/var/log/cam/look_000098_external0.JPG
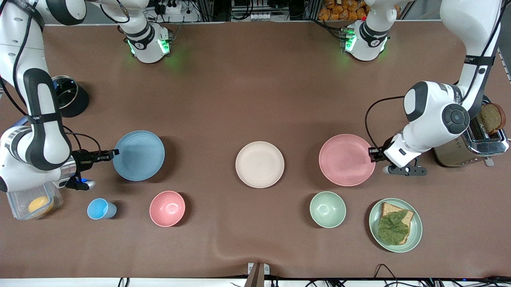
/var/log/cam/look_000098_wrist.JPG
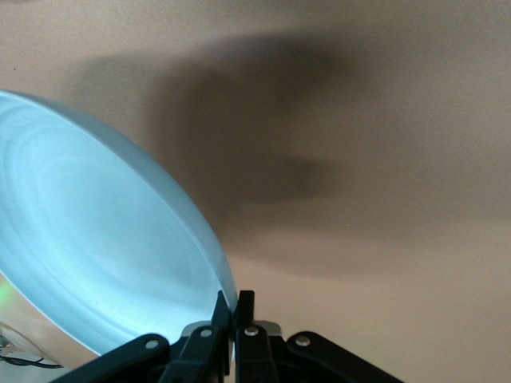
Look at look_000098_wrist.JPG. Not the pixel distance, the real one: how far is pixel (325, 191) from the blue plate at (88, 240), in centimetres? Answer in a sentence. As the crow flies, pixel (325, 191) to the blue plate at (88, 240) is 16.0 centimetres.
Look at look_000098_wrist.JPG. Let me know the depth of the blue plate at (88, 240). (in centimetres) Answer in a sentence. From the lens, the blue plate at (88, 240) is about 19.1 centimetres away.
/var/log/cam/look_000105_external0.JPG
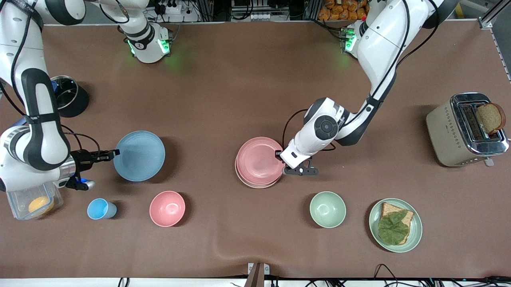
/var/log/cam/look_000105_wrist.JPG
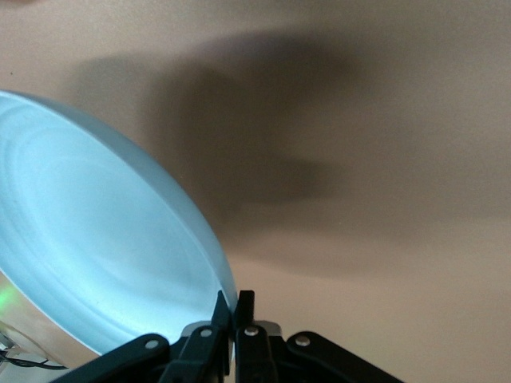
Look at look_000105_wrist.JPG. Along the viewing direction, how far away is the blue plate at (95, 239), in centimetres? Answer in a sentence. The distance between the camera and the blue plate at (95, 239) comes out to 19.2 centimetres.
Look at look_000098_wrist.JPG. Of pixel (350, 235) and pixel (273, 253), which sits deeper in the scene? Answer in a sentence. Given pixel (350, 235) and pixel (273, 253), the farther one from the lens is pixel (273, 253).
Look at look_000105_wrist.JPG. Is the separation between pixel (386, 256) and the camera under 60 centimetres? Yes
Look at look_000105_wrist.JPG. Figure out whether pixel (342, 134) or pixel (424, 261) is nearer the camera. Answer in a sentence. Of pixel (424, 261) and pixel (342, 134), the one in front from the camera's view is pixel (342, 134).
